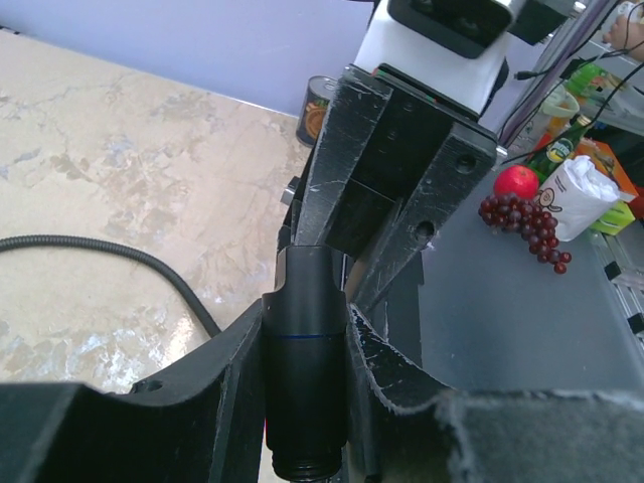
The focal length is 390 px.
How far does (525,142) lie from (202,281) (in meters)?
0.733

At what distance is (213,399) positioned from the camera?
6.6 cm

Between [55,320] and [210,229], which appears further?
[210,229]

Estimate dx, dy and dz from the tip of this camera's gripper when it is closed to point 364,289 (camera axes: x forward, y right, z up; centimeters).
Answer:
(2.0, 2.4, 0.5)

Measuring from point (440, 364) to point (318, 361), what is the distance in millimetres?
455

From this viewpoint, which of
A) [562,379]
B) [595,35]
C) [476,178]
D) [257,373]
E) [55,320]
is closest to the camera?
[257,373]

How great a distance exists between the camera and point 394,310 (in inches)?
21.79

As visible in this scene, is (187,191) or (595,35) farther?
(595,35)

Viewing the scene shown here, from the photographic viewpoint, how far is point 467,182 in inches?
6.24

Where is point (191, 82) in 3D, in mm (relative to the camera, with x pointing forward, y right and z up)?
(813, -286, 340)

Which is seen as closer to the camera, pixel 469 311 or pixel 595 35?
pixel 469 311

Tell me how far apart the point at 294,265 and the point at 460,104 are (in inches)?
4.35

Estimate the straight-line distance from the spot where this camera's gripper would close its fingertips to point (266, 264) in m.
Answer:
0.413

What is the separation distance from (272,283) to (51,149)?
38.8cm

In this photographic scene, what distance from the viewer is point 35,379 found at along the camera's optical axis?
390 millimetres

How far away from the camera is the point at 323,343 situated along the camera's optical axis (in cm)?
10.9

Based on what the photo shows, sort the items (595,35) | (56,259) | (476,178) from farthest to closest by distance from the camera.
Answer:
(595,35), (56,259), (476,178)

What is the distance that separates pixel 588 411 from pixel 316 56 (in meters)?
0.810

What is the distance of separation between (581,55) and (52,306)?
909 millimetres

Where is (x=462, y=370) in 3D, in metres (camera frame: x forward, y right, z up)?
(0.522, 0.179, -0.168)

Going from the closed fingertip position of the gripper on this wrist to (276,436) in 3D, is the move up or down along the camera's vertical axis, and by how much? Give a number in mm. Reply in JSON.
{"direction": "down", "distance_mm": 29}

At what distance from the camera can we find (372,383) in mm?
75

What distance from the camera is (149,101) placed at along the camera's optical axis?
2.308ft

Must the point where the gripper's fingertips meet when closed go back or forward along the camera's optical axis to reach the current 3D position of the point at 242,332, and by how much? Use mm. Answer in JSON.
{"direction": "back", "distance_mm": 41}

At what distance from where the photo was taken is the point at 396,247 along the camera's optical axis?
0.553ft

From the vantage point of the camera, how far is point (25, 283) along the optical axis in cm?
44.6

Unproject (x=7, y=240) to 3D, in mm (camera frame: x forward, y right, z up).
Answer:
(464, -384, 4)
